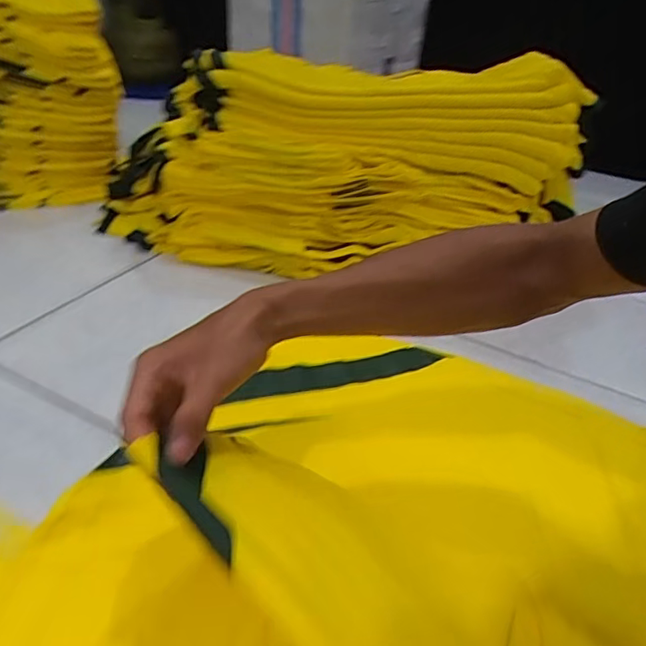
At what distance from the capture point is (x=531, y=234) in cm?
39.2

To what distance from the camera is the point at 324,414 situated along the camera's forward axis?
61.0 cm

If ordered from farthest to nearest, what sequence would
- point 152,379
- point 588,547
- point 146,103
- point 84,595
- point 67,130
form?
point 146,103
point 67,130
point 588,547
point 84,595
point 152,379

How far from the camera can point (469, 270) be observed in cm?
40.5

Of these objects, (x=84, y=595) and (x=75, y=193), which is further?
(x=75, y=193)

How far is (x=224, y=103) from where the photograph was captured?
2.558 feet

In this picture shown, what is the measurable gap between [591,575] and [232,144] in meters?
0.68

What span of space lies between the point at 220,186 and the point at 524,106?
44.2 centimetres

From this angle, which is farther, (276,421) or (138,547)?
(276,421)

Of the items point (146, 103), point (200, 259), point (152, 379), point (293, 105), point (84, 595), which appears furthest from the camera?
point (146, 103)

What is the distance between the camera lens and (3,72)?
2.775ft

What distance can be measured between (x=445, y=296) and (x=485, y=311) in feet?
0.12

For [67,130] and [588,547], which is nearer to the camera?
[588,547]

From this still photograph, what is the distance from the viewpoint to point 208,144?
774mm

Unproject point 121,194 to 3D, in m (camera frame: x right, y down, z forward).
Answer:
(-0.343, -0.220, 0.904)

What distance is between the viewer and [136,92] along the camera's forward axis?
1.67 m

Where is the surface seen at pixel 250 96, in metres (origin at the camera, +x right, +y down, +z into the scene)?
(-0.105, -0.328, 0.768)

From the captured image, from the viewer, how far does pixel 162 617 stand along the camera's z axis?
0.41 meters

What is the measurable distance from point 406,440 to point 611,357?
40.7 cm

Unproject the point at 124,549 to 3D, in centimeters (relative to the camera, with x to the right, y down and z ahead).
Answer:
(-16.6, 19.0, 44.4)

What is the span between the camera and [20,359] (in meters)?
0.63

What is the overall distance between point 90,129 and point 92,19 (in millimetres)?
194
